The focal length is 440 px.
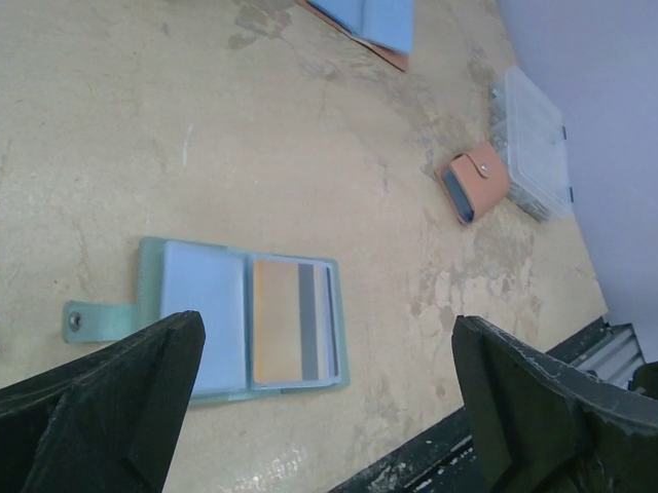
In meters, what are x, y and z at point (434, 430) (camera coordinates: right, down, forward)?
(0.097, 0.168, 0.399)

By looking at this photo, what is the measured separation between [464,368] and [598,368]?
2.010ft

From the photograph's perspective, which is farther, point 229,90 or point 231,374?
point 229,90

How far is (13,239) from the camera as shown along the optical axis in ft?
0.83

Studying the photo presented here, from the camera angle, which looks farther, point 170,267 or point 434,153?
point 434,153

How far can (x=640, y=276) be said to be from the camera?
2.280 ft

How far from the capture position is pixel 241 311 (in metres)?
0.31

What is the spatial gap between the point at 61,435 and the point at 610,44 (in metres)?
0.87

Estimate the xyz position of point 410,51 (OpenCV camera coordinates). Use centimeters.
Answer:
(9.5, -22.5, 50.7)

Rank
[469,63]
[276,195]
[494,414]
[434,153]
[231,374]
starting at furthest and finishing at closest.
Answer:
[469,63], [434,153], [276,195], [231,374], [494,414]

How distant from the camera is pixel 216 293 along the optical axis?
0.976 feet

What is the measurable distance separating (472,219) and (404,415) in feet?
0.78

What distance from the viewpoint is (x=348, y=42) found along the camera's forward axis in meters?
0.48

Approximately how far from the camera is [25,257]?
9.95 inches

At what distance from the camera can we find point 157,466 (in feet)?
0.38

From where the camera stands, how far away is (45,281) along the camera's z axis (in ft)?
0.84

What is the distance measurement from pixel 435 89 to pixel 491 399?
1.726 ft
